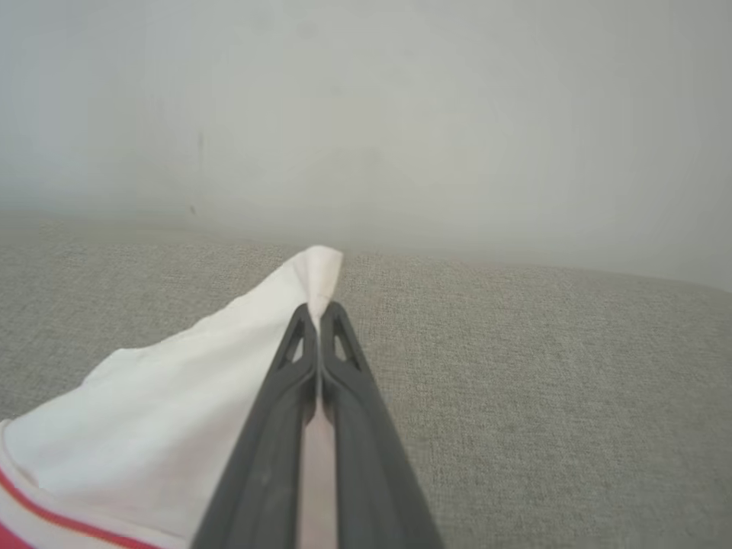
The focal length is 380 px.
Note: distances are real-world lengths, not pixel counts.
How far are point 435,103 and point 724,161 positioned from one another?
280 millimetres

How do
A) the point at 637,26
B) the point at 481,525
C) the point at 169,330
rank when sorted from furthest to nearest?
the point at 637,26 → the point at 169,330 → the point at 481,525

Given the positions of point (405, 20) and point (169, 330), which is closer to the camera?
point (169, 330)

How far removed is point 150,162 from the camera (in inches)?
15.56

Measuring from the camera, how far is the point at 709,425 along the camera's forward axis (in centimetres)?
19.7

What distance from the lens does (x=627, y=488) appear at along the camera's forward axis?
165mm

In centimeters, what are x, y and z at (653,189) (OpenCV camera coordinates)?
(28.4, -8.4, 39.8)

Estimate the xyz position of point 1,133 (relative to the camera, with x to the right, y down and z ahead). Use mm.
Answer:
(-397, -156, 373)

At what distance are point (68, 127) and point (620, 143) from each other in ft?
1.789

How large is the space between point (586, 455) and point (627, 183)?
0.319 meters

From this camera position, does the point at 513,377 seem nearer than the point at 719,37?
Yes

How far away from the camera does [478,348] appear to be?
21.8 cm

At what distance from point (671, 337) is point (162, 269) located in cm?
33.8

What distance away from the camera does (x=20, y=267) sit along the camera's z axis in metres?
0.234

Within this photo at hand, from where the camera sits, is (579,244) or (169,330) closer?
(169,330)

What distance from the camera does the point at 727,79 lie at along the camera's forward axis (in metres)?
0.329

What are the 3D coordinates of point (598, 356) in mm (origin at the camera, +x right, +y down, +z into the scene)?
(135, 48, 226)

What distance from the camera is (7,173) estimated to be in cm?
40.4

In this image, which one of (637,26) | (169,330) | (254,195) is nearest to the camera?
(169,330)

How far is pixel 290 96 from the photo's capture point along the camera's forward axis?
35.0 cm

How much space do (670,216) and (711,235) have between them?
0.060m

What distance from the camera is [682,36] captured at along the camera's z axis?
1.021 ft

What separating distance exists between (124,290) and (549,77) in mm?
369
